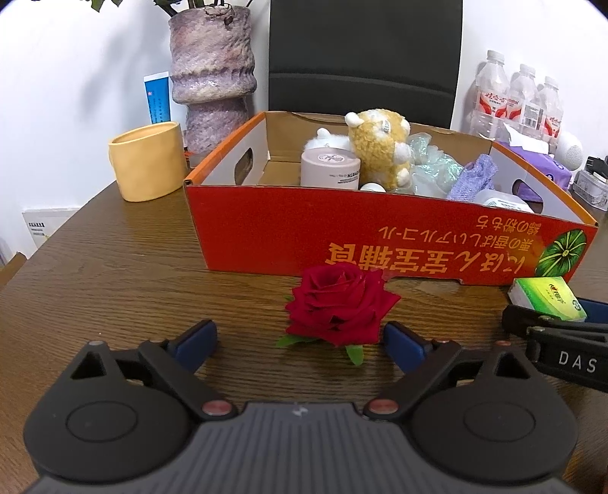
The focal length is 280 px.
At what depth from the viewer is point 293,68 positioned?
0.309m

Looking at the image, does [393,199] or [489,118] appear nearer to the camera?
[393,199]

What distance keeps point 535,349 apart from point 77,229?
417mm

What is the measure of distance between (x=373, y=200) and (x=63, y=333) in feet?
0.750

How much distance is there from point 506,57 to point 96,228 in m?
0.693

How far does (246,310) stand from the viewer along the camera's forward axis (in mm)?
174

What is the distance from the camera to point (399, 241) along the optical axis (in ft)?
0.552

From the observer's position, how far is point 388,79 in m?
0.303

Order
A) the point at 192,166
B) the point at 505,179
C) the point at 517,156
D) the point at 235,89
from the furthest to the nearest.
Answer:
the point at 192,166
the point at 235,89
the point at 505,179
the point at 517,156

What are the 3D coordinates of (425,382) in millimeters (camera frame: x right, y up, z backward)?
(34, -35, -68)

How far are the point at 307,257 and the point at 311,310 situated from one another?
0.047 meters

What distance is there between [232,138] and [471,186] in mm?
241

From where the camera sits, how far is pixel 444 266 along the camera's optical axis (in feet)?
0.587

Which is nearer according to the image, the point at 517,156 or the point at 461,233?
the point at 461,233

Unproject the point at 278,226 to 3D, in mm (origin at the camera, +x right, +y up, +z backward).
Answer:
(-14, 17, -168)

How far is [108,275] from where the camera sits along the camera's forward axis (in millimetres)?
195

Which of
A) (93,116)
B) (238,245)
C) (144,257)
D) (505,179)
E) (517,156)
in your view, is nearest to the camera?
(238,245)

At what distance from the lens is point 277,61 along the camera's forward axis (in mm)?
305

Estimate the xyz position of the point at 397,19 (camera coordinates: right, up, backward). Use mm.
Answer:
(121, 297, -250)

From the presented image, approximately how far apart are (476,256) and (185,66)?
0.408 metres

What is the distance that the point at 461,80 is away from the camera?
14.78 inches

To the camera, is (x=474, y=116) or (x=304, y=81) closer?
(x=304, y=81)

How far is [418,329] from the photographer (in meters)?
0.162
